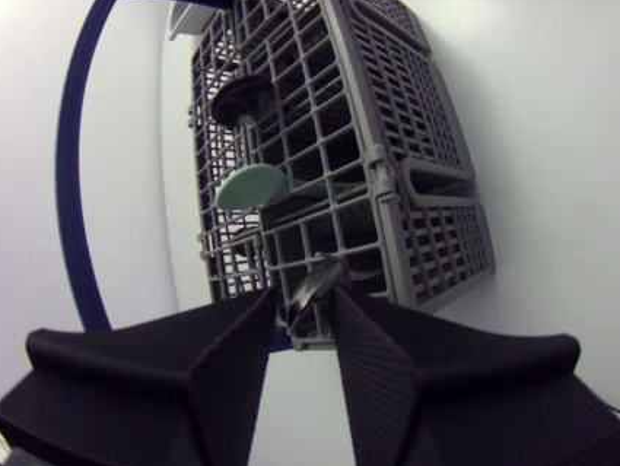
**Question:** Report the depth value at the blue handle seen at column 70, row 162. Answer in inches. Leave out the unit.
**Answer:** 3.9

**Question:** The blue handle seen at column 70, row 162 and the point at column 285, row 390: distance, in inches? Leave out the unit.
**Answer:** 13.5

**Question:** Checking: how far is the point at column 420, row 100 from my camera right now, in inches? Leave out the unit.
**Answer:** 6.5

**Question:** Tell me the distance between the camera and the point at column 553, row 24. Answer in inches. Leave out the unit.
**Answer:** 5.3

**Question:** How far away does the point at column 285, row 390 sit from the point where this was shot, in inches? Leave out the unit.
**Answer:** 14.2

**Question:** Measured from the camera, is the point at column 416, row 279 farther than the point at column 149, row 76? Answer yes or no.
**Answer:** No

